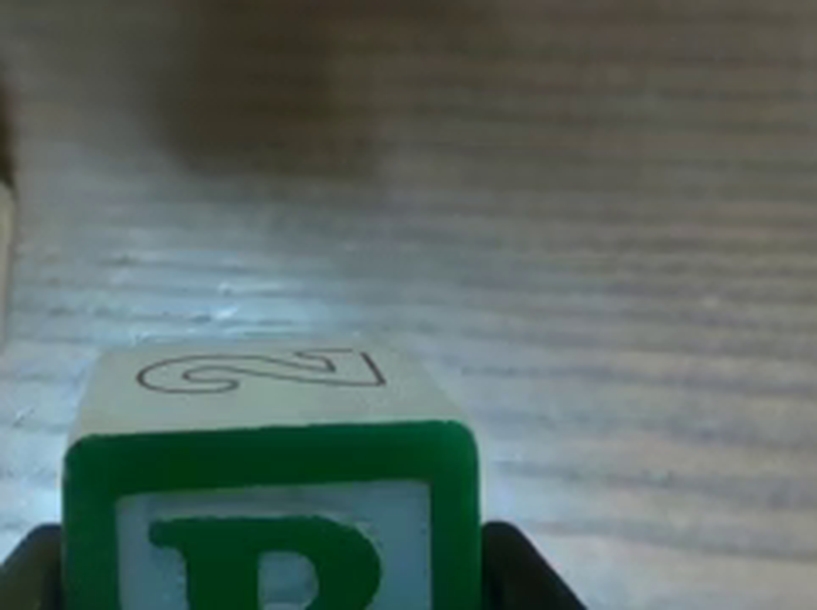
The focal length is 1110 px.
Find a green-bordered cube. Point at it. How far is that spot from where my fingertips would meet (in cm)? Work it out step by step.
Where the fingertips would meet: pixel (241, 594), depth ≈ 9.5 cm
Green-bordered cube: pixel (269, 462), depth ≈ 7.7 cm
Forward = object depth - fingertip depth = 7.7 - 9.5 = -1.8 cm
Right of the fingertips ≈ 0.2 cm
Down from the fingertips ≈ -1.6 cm
Total distance = sqrt(forward^2 + right^2 + down^2) = sqrt((-1.8)^2 + 0.2^2 + (-1.6)^2) = 2.4 cm
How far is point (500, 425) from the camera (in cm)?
16.5
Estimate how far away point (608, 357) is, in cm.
16.2
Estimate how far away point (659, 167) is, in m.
0.158
